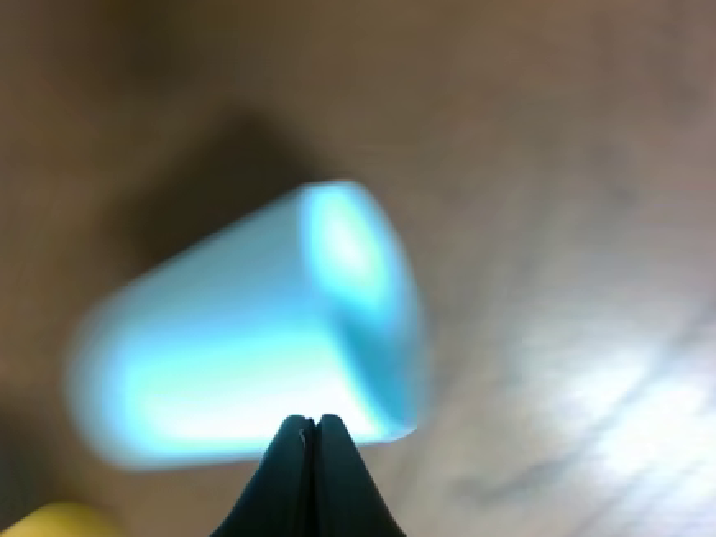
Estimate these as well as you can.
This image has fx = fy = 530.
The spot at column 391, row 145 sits 185 millimetres from the camera.
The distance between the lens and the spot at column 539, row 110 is 181 millimetres.
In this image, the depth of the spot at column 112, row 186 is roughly 191 millimetres.
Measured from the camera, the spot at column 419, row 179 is 187 millimetres away.
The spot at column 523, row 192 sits 187 millimetres from the camera.
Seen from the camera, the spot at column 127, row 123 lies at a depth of 186 millimetres.
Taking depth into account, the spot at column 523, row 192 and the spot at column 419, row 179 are 35 millimetres apart.
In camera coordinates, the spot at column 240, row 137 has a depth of 186 millimetres.
